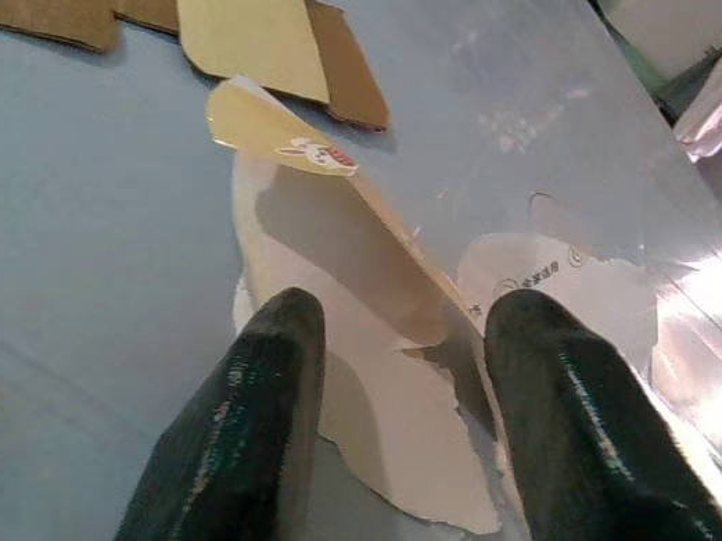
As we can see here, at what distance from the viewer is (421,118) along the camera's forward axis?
0.19 meters

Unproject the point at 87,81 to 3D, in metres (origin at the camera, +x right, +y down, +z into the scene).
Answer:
(-0.054, -0.038, 0.112)

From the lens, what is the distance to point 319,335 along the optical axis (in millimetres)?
106

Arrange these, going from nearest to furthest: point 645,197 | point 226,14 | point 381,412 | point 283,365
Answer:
1. point 283,365
2. point 381,412
3. point 226,14
4. point 645,197

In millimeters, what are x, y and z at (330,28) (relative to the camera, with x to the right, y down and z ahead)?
(-10, -77, 182)

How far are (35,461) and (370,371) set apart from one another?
59 millimetres

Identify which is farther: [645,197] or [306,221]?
[645,197]

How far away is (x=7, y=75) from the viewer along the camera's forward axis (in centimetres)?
10.2

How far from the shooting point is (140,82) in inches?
4.75

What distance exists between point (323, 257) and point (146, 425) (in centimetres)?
6.1

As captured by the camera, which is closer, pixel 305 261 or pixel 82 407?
pixel 82 407

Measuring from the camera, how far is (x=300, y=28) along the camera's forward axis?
167 mm

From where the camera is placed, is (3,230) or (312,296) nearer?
(3,230)

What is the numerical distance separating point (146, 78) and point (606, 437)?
0.368ft

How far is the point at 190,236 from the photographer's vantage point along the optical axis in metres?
0.11

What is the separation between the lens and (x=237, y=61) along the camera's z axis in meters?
0.14

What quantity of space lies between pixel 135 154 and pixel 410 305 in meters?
0.07

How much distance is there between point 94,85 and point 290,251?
0.05m

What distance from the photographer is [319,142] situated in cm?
15.2

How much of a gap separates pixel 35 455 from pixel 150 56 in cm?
9.0

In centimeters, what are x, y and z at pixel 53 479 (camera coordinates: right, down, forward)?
(-4.0, 2.7, 7.3)

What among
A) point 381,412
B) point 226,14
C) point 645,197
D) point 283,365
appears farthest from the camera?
point 645,197

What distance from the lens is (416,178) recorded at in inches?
6.58
